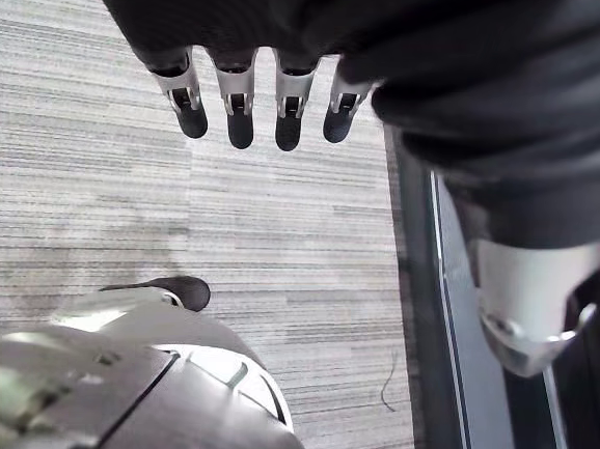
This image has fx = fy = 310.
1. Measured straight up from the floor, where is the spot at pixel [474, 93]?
571 mm.
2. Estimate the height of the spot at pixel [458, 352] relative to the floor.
147 mm.
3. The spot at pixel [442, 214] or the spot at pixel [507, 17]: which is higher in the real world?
The spot at pixel [507, 17].
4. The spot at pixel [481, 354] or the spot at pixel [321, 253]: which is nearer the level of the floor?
The spot at pixel [321, 253].
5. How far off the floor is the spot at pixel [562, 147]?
573 mm.
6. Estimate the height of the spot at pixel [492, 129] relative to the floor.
569 mm.
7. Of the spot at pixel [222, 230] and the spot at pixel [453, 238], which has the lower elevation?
The spot at pixel [222, 230].
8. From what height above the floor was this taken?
611 mm.
